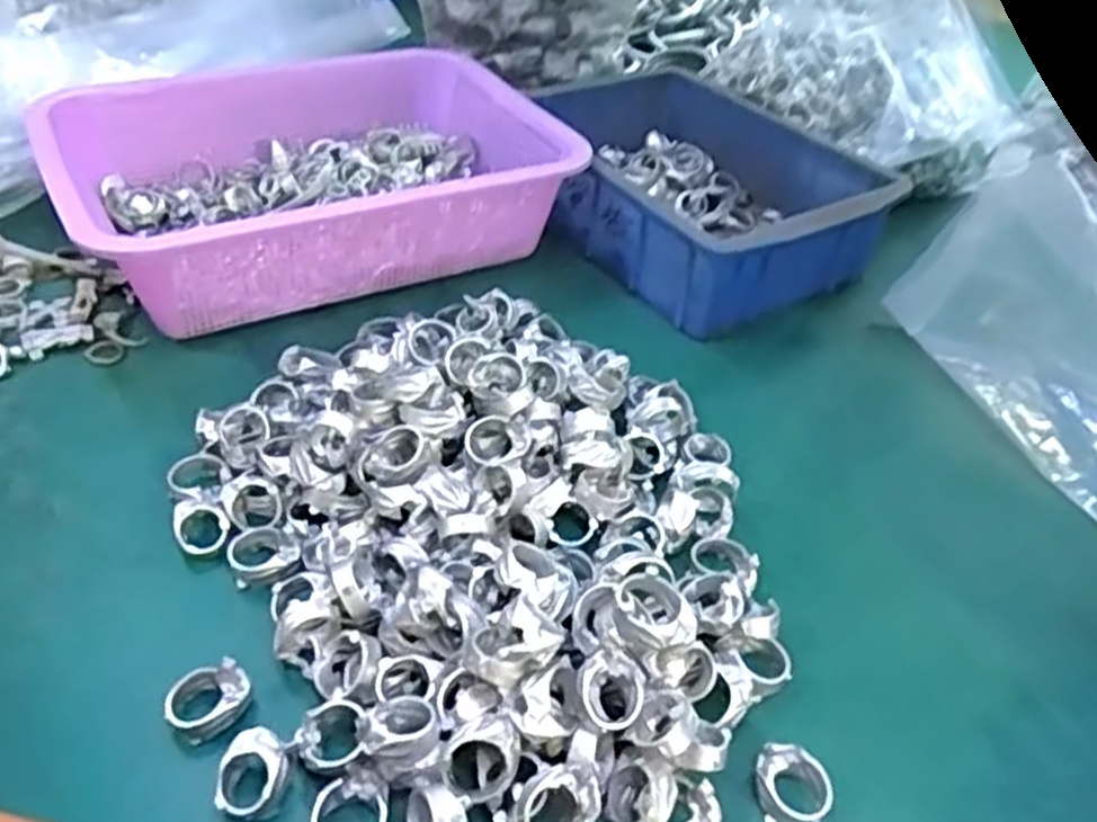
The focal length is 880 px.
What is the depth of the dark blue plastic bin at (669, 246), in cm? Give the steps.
Opposite edges: (533, 97), (871, 256)
True size ~ 26.6 cm
Apparent size = sqrt((871 - 533)**2 + (256 - 97)**2) = 374 px
Distance = focal length * true size / apparent size = 880 * 26.6 / 374 = 62.6 cm
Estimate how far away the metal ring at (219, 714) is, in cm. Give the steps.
Opposite edges: (168, 726), (244, 669)
True size ~ 3.5 cm
Apparent size = sqrt((244 - 168)**2 + (726 - 669)**2) = 95 px
Distance = focal length * true size / apparent size = 880 * 3.5 / 95 = 32.4 cm
